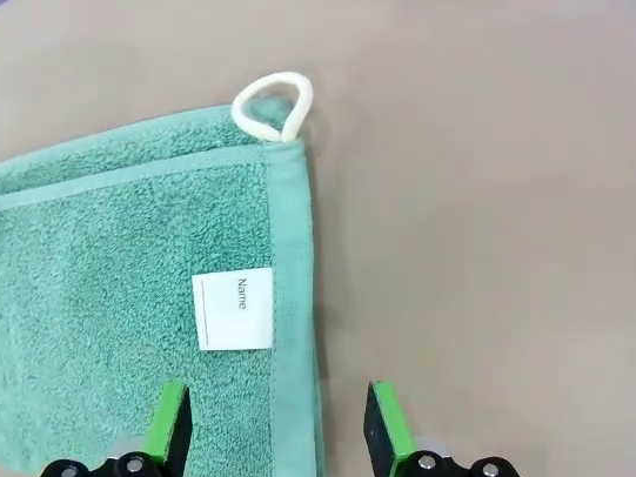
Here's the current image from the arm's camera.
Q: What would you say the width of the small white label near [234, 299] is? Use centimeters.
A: 3.3
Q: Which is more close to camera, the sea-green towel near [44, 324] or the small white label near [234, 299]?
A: small white label
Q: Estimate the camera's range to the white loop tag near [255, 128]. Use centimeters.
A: 15.9
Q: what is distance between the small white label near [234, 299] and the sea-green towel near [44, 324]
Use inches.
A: 4.3
